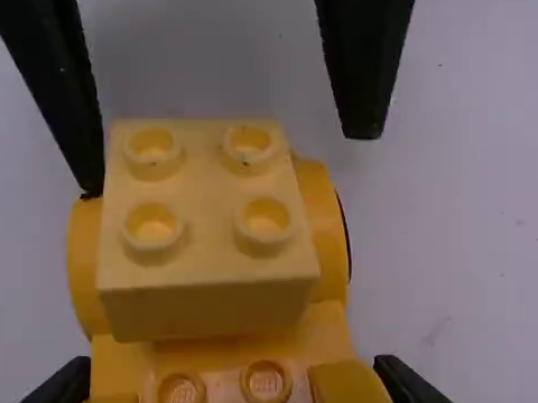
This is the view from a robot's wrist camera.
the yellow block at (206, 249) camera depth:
6.3 cm.
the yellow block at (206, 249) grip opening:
3.1 cm.
